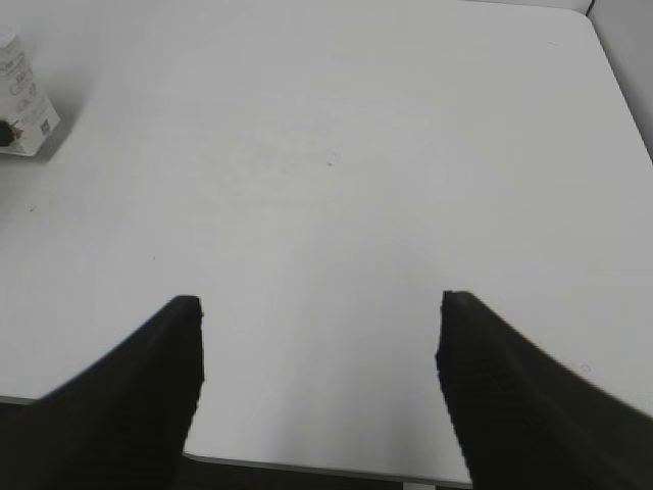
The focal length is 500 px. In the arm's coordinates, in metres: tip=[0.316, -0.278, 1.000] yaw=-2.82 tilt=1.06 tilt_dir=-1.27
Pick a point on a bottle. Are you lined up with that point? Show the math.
Bottle: at (22, 97)
Spot straight below the gripper: below the image
Gap right in the image ≈ -0.224 m
Gap up in the image ≈ 0.268 m
Image right, in the arm's axes = (cos(yaw), sin(yaw)) = (cos(-2.82), sin(-2.82)) = (-0.949, -0.316)
Image up, in the arm's axes = (-sin(yaw), cos(yaw)) = (0.316, -0.949)
Move = gap right · image right + gap up · image up = -0.224 · (-0.949, -0.316) + 0.268 · (0.316, -0.949) = (0.297, -0.184) m
Goal = tip + move = (0.316, -0.278) + (0.297, -0.184) = (0.613, -0.462) m
Length of the move = √(0.297² + (-0.184)²) = 0.349 m
Lined up (within 0.02 m)? 0.349 ≥ 0.02, so no
